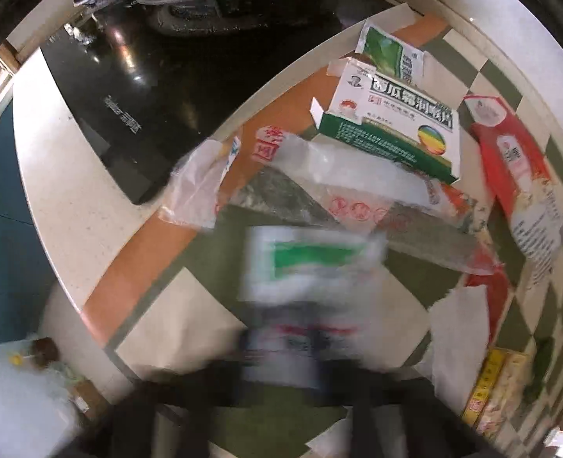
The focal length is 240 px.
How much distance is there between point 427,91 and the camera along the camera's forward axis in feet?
0.65

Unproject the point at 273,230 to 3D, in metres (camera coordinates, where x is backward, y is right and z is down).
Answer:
(-0.160, -0.005, 0.001)

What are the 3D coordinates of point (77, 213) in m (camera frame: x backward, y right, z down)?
(-0.157, -0.187, -0.018)

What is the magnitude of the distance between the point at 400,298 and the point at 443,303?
0.152 ft

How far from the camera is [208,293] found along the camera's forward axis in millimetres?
151

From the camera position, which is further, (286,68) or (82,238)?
(286,68)

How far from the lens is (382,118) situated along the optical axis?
0.16m

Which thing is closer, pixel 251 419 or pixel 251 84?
pixel 251 419

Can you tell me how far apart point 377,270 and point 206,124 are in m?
0.17

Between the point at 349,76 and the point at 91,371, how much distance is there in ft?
4.71

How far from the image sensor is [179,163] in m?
0.17

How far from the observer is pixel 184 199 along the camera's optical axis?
0.16 meters

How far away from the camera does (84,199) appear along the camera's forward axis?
0.16 meters

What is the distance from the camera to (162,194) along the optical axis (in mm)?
161

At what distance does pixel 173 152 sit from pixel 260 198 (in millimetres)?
81

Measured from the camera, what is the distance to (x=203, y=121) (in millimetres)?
173

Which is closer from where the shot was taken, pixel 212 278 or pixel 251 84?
pixel 212 278

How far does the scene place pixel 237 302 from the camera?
151mm

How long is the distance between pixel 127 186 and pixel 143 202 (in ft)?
0.08

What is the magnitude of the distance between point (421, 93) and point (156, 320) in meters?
0.30

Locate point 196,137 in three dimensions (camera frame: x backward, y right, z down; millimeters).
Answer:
(-170, -66, -73)
